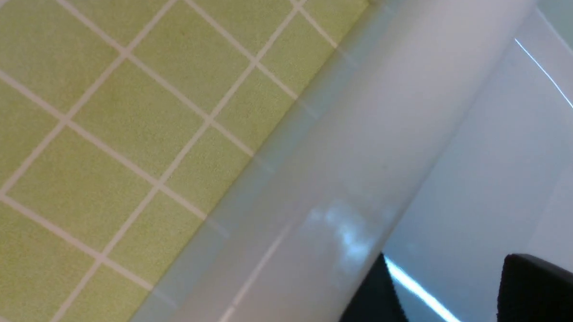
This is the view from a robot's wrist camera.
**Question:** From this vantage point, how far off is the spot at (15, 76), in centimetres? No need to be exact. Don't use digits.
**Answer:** Eighteen centimetres

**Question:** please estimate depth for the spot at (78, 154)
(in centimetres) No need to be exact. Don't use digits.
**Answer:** Eighteen centimetres

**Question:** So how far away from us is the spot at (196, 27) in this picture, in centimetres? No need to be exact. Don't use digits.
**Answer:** Twenty centimetres

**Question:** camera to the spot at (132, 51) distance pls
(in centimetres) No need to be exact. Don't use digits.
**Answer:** Nineteen centimetres

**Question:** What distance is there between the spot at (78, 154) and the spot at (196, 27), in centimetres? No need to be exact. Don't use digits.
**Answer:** Eight centimetres

